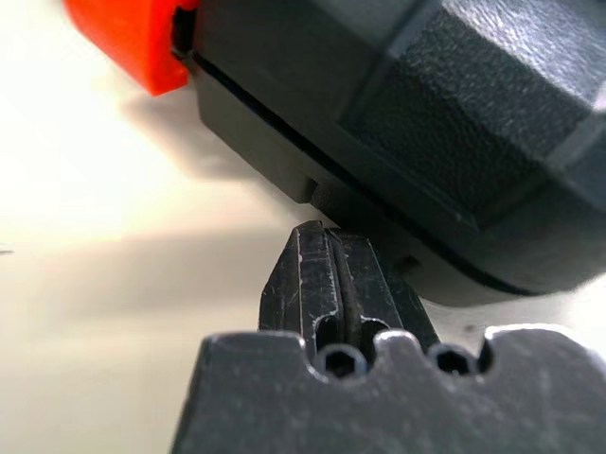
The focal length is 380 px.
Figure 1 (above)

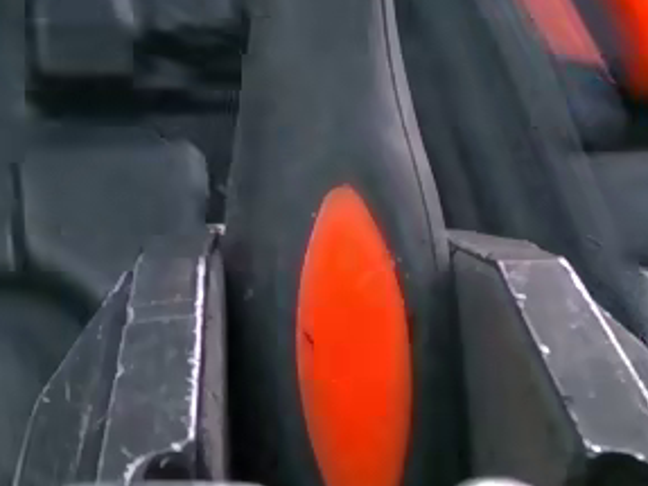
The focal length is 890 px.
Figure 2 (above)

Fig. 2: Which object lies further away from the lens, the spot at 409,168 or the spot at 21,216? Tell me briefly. My answer is the spot at 21,216.
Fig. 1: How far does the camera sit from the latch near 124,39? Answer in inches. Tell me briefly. Approximately 3.2 inches.
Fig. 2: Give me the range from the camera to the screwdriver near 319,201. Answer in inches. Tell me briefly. It's 3.4 inches away.
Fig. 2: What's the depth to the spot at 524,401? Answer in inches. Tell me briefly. Close to 2.7 inches.
